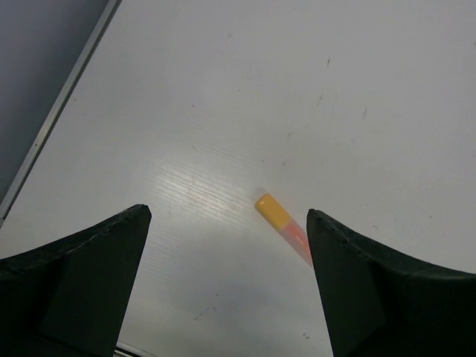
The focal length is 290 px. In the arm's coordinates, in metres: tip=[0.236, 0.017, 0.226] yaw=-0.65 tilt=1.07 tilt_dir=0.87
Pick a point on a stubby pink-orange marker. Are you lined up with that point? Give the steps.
Stubby pink-orange marker: pixel (270, 208)
Spot straight below the gripper: (217, 227)
Offset right in the image ≈ 0.062 m
Offset up in the image ≈ 0.023 m
Image right, in the arm's axes = (cos(yaw), sin(yaw)) = (cos(-0.65), sin(-0.65)) = (0.796, -0.605)
Image up, in the arm's axes = (-sin(yaw), cos(yaw)) = (0.605, 0.796)
Move = offset right × image right + offset up × image up = 0.062 × (0.796, -0.605) + 0.023 × (0.605, 0.796) = (0.063, -0.019) m
Target = tip + move = (0.236, 0.017) + (0.063, -0.019) = (0.299, -0.002) m
Distance to move = √(0.063² + (-0.019)²) = 0.066 m
Lined up (within 0.02 m)? 0.066 ≥ 0.02, so no
